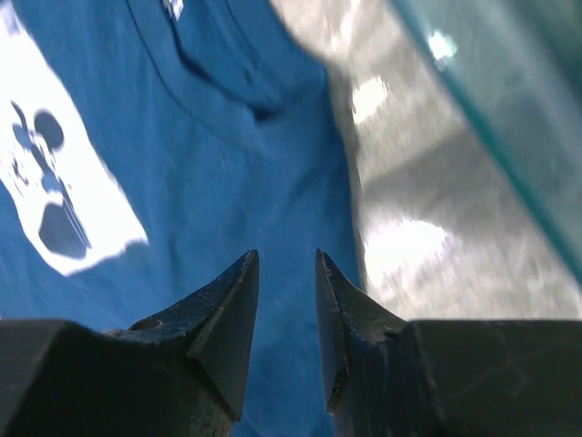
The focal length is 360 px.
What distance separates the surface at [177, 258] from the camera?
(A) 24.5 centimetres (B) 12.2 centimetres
(A)
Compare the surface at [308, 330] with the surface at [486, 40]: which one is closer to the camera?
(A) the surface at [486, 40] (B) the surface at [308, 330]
(A)
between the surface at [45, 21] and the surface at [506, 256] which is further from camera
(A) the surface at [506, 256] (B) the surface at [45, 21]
(B)
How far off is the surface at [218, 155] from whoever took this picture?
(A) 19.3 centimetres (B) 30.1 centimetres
(A)
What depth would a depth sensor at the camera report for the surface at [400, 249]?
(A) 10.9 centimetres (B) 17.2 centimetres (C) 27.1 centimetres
(B)
